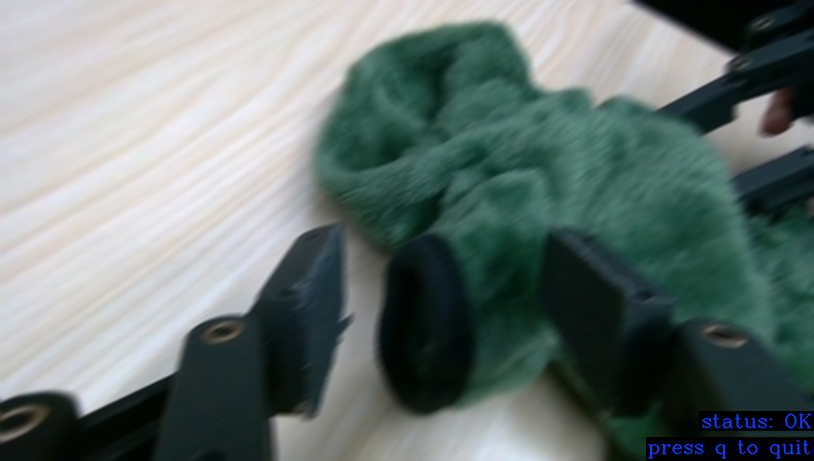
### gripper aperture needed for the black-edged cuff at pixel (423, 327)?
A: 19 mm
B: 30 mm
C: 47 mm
B

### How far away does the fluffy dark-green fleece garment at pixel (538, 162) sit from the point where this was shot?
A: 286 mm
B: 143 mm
B

